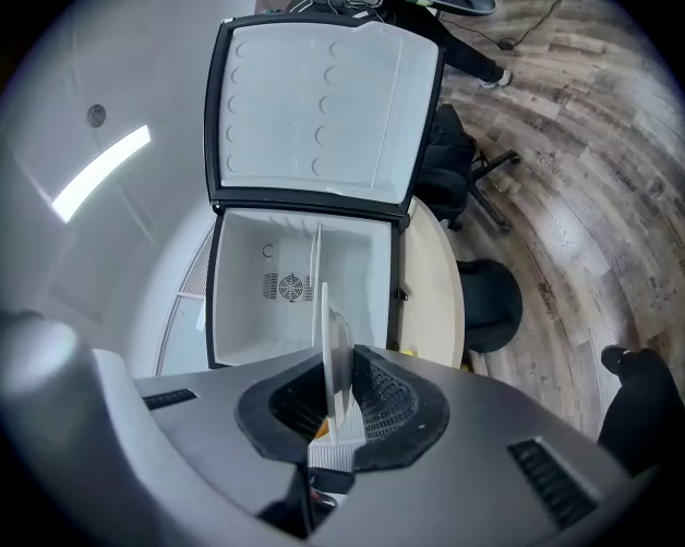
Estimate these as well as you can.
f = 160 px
> Say the depth of point (451, 205). (in centimetres)
59.6
> Need depth of point (391, 225) from the camera. (in centimetres)
39.4
> Point (494, 256) or point (264, 299), farther from camera?
point (494, 256)
> Compute the depth of point (218, 168) in camera coordinates. (in centimetres)
25.1
> In this picture, how far from the camera is point (208, 216) (centimetres)?
186.2
